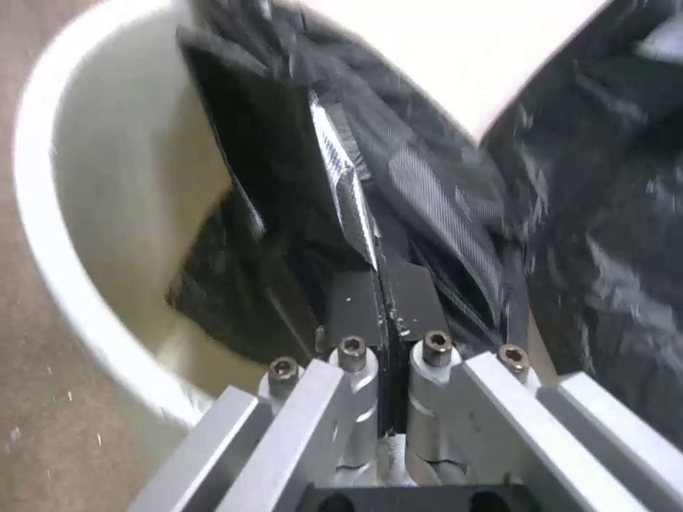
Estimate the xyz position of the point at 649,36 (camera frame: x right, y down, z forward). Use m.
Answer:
(0.322, -0.173, 0.357)

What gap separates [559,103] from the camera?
40.9 centimetres

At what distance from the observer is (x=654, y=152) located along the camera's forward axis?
0.349 m

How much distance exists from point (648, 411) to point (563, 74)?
286 mm

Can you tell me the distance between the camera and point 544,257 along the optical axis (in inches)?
15.86

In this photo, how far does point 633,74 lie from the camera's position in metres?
0.366

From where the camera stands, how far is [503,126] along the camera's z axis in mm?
444

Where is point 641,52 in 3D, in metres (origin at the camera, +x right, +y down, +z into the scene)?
(0.319, -0.163, 0.362)

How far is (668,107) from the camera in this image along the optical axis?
0.348 metres

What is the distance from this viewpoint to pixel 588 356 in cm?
35.4

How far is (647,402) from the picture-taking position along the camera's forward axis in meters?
0.320
